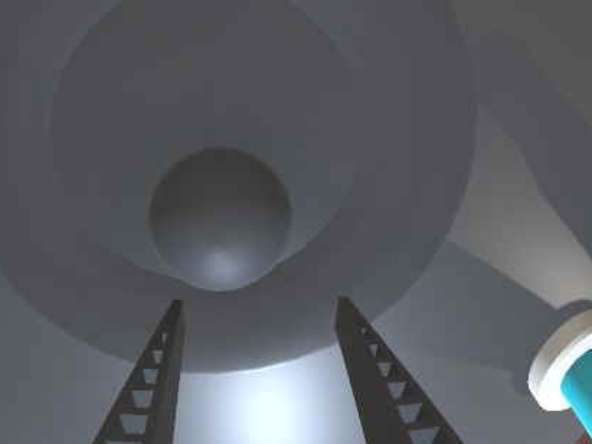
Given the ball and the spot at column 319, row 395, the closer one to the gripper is the ball.
